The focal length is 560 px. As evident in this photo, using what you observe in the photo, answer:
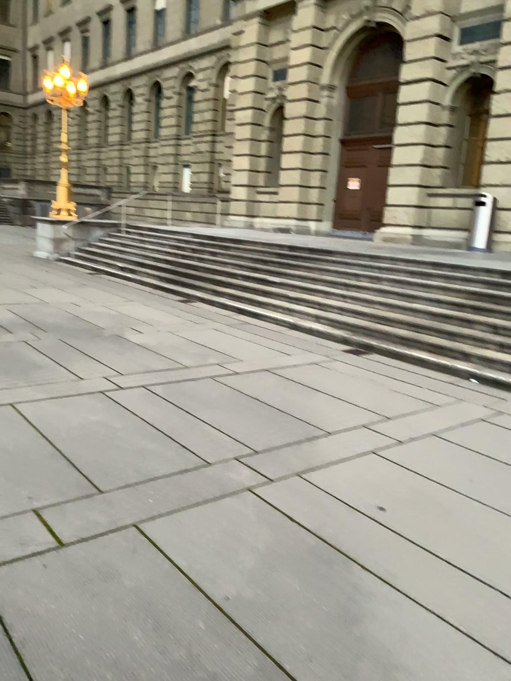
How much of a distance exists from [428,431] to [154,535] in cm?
271

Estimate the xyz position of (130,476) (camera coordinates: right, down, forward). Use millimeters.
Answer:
(-751, 867, 3418)

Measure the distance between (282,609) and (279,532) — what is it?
60 cm

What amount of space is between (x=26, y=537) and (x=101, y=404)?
1959 mm

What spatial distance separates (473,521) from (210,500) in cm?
152

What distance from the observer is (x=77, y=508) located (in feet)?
9.85

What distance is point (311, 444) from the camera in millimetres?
4184

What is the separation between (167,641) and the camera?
211 centimetres

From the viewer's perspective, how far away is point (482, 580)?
2691 mm

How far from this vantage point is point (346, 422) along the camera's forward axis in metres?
4.72

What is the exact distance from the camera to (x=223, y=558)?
2.66 metres

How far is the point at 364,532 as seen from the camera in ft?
9.91

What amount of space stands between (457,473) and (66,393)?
10.3 feet

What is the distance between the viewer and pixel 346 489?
350 centimetres

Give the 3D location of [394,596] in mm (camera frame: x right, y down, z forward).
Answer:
(616, 1163, 2498)

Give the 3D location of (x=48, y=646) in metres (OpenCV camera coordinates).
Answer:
(-0.74, 1.13, 2.03)

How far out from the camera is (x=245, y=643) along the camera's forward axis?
84.0 inches
